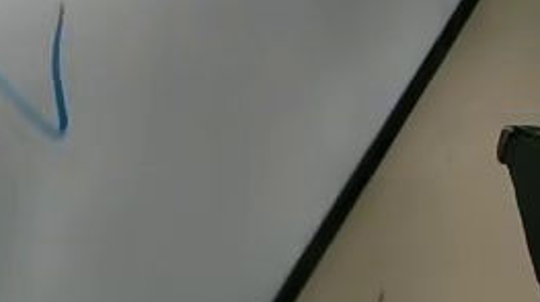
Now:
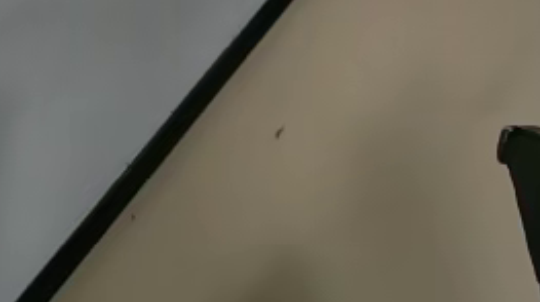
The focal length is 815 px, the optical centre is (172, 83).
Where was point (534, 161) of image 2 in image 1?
on the gripper
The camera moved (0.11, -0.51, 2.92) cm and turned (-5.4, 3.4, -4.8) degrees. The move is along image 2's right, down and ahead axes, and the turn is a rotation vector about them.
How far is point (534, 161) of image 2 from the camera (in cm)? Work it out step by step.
Match in image 1: it moves with the camera, so can't triangulate
Depth: about 9.6 cm
